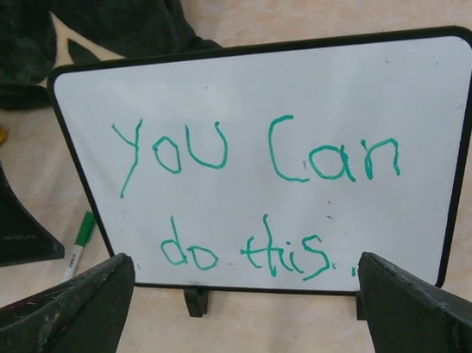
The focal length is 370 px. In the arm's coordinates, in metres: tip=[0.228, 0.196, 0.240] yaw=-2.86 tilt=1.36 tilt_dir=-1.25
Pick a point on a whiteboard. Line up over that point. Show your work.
Whiteboard: pixel (270, 155)
Spot straight below the gripper: (292, 344)
Offset right in the image ~ 0.000 m
Offset up in the image ~ 0.112 m
Image right, in the arm's axes = (cos(yaw), sin(yaw)) = (cos(-2.86), sin(-2.86)) = (-0.961, -0.278)
Image up, in the arm's axes = (-sin(yaw), cos(yaw)) = (0.278, -0.961)
Move = offset right * image right + offset up * image up = 0.000 * (-0.961, -0.278) + 0.112 * (0.278, -0.961) = (0.031, -0.108) m
New position = tip + move = (0.228, 0.196) + (0.031, -0.108) = (0.259, 0.088) m
Length of the move = sqrt(0.031**2 + (-0.108)**2) = 0.112 m
Lined up to begin with (within 0.02 m)? 0.112 >= 0.02, so no
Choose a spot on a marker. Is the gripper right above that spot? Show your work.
Marker: pixel (84, 228)
Spot straight below the gripper: (292, 344)
Offset right in the image ~ -0.231 m
Offset up in the image ~ 0.129 m
Image right, in the arm's axes = (cos(yaw), sin(yaw)) = (cos(-2.86), sin(-2.86)) = (-0.961, -0.278)
Image up, in the arm's axes = (-sin(yaw), cos(yaw)) = (0.278, -0.961)
Move = offset right * image right + offset up * image up = -0.231 * (-0.961, -0.278) + 0.129 * (0.278, -0.961) = (0.258, -0.060) m
New position = tip + move = (0.228, 0.196) + (0.258, -0.060) = (0.486, 0.136) m
Length of the move = sqrt(0.258**2 + (-0.060)**2) = 0.265 m
Lined up (within 0.02 m)? 0.265 >= 0.02, so no
